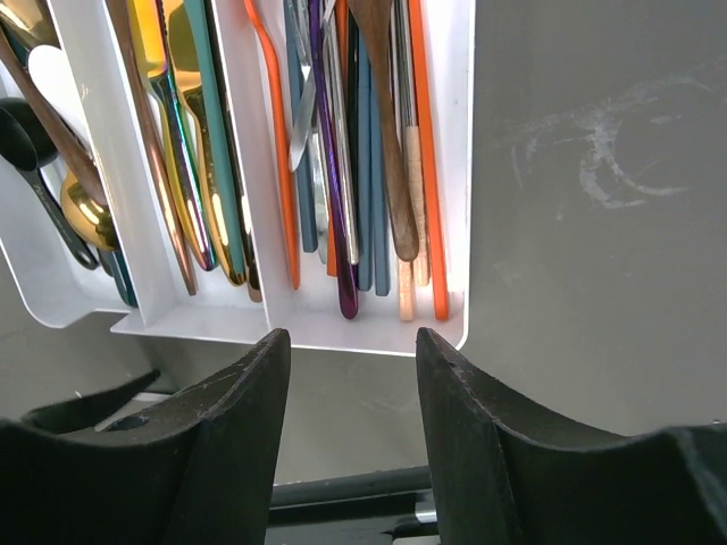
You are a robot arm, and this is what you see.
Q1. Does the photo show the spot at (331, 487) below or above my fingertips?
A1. below

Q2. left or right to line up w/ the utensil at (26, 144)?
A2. left

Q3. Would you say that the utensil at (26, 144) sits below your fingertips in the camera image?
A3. no

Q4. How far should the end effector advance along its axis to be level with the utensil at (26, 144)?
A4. about 12.5 cm

